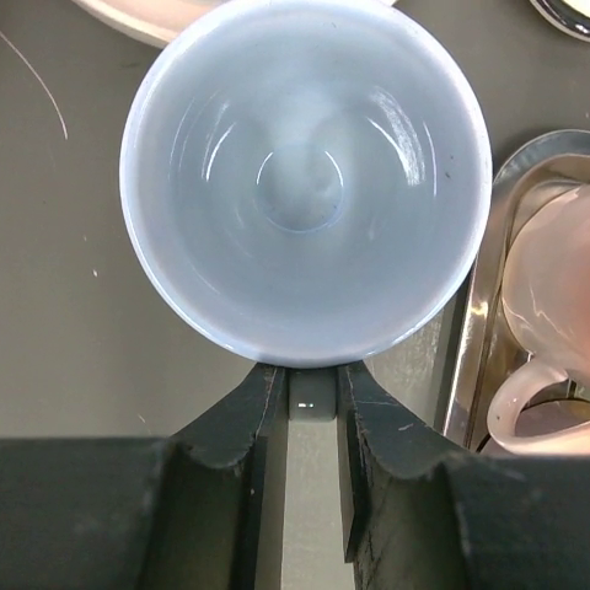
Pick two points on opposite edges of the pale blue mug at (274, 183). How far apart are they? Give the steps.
True size ≈ 8.3 cm
Edges: (121, 183), (489, 183)
Size in the image = 489 − 121 = 368 px
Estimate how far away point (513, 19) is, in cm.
19.6
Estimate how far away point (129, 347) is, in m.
0.210
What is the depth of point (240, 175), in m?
0.142
